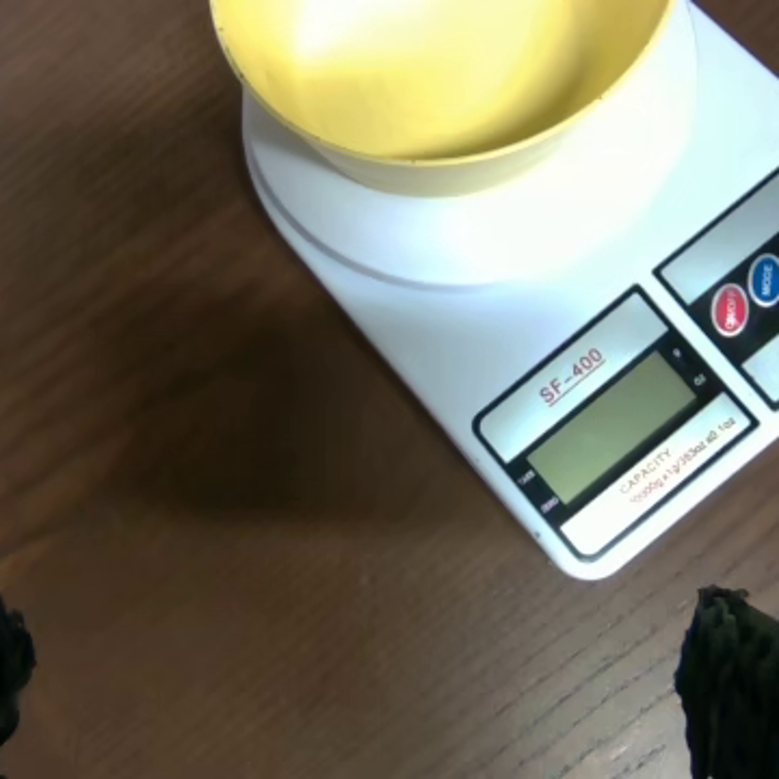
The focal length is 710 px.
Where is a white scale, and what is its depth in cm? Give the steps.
Position in the image: (626, 306)
Opposite edges: (394, 368), (760, 64)
Apparent size = sqrt((760 - 394)**2 + (368 - 64)**2) = 476 px
Actual size ~ 15.1 cm
Distance = focal length * actual size / apparent size = 710 * 15.1 / 476 = 22.5 cm
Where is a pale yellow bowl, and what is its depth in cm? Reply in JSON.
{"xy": [433, 89], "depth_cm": 21.5}
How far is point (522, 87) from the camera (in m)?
0.210
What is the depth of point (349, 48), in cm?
21.7
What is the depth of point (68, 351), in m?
0.260
